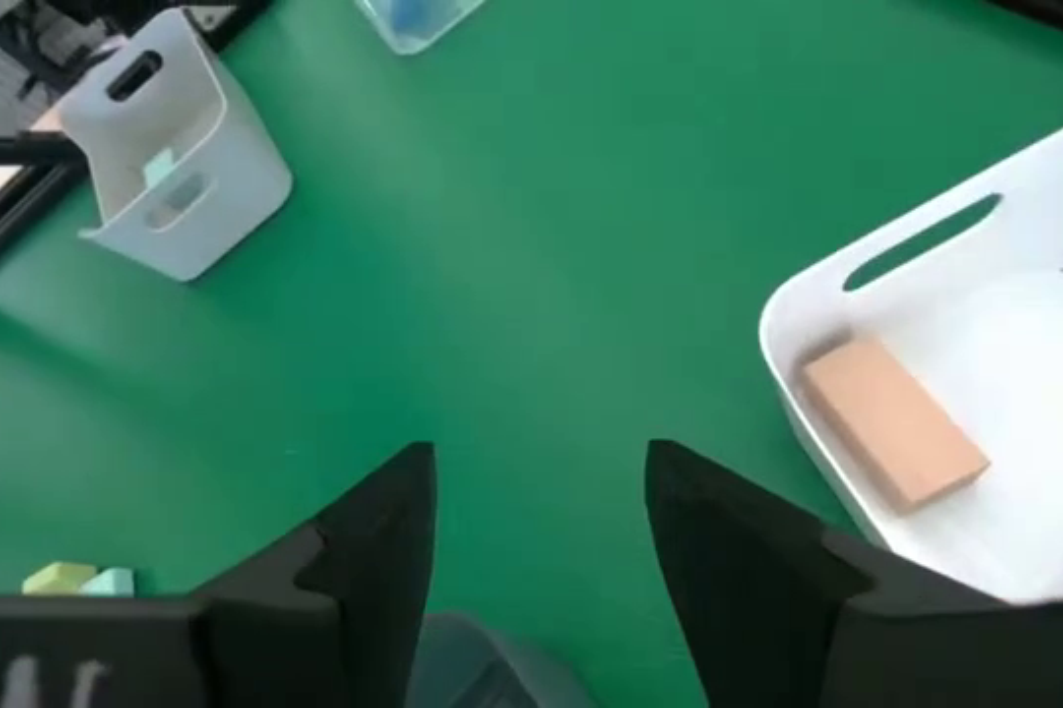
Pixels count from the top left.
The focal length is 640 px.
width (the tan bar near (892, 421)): 3.3cm
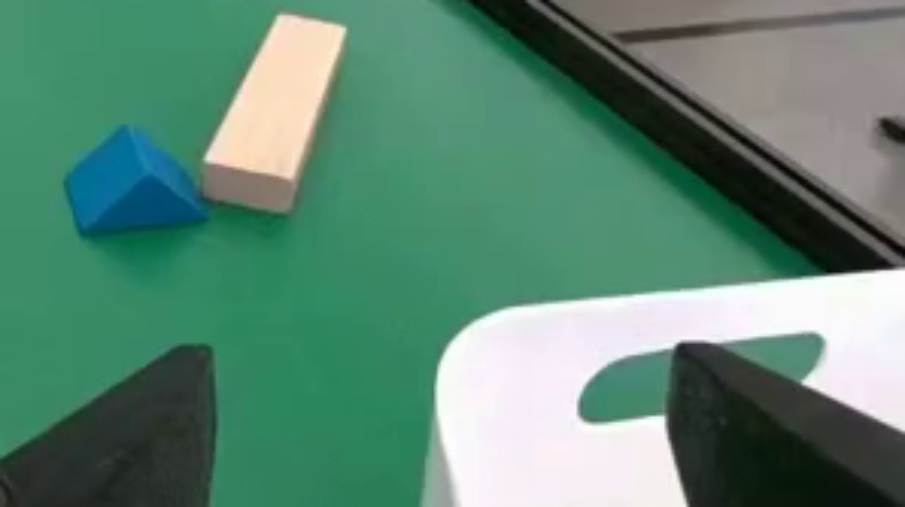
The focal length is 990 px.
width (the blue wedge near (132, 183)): 3.8cm
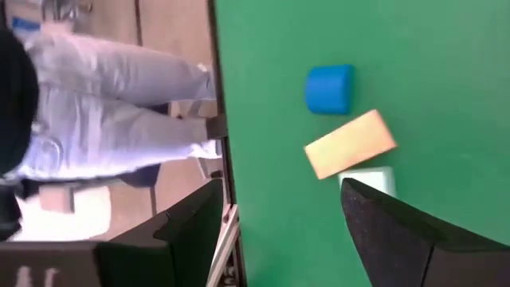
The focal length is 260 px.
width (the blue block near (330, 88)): 3.6cm
